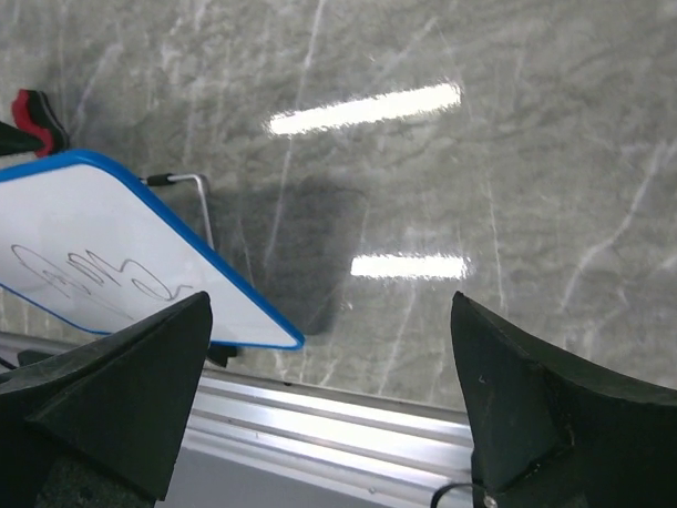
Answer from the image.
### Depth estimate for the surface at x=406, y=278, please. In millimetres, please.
313

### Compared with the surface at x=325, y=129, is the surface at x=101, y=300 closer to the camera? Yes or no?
no

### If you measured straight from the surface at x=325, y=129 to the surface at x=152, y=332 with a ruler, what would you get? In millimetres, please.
241

